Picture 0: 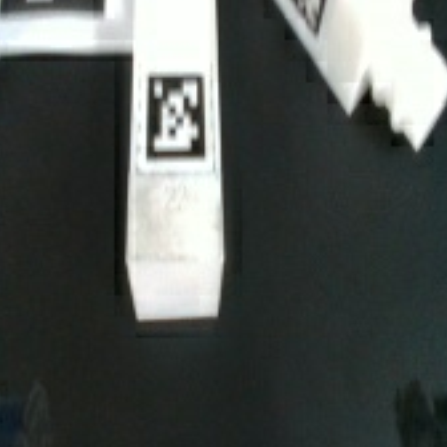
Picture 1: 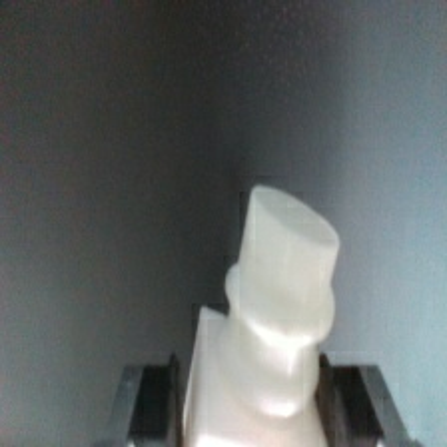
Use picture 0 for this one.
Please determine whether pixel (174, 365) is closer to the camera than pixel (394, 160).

yep

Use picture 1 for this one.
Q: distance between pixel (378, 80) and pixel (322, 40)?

Best guess: 0.8 inches.

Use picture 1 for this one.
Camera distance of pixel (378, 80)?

Somewhere near 4.0 inches.

